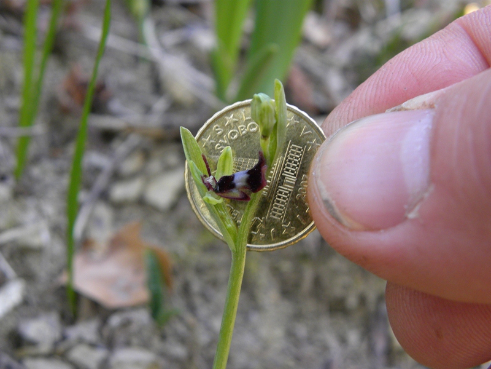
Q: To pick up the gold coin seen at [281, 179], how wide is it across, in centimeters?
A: roughly 2.1 cm
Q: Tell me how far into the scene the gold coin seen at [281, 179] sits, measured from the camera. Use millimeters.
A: roughly 94 mm
